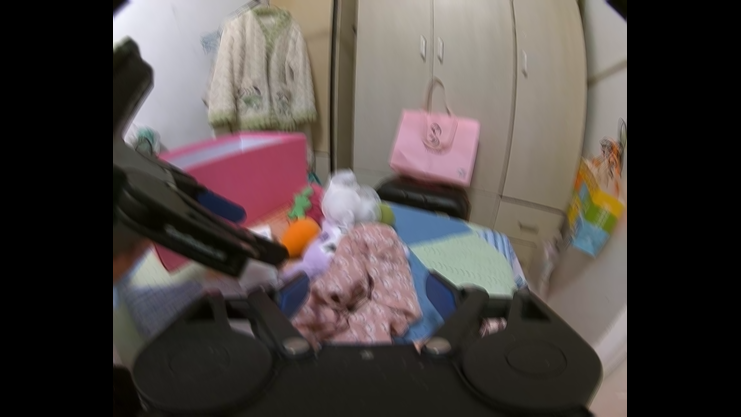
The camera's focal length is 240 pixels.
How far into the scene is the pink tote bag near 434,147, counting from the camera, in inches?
The camera depth at the pink tote bag near 434,147 is 33 inches.
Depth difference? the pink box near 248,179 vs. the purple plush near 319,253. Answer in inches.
The depth of the pink box near 248,179 exceeds that of the purple plush near 319,253 by 3 inches.
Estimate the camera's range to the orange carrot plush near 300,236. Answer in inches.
From the lens, the orange carrot plush near 300,236 is about 10 inches away.
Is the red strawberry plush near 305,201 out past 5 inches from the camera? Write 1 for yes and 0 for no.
1
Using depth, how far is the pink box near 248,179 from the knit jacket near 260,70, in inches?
Going straight from the pink box near 248,179 to the knit jacket near 260,70 covers 35 inches.
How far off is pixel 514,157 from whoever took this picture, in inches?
Pixel 514,157 sits 32 inches from the camera.
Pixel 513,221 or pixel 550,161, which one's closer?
Measured from the camera, the closer of pixel 550,161 and pixel 513,221 is pixel 550,161.
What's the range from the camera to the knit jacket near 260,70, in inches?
The camera is separated from the knit jacket near 260,70 by 33 inches.
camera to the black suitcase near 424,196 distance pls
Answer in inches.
The distance between the lens and the black suitcase near 424,196 is 33 inches.
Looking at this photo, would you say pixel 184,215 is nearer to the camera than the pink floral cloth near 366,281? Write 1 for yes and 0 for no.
1
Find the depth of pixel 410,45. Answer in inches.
Pixel 410,45 is at a depth of 31 inches.
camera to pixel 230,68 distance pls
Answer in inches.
The range from the camera to pixel 230,68 is 29 inches.
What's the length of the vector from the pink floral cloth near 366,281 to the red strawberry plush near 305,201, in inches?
The pink floral cloth near 366,281 and the red strawberry plush near 305,201 are 7 inches apart.
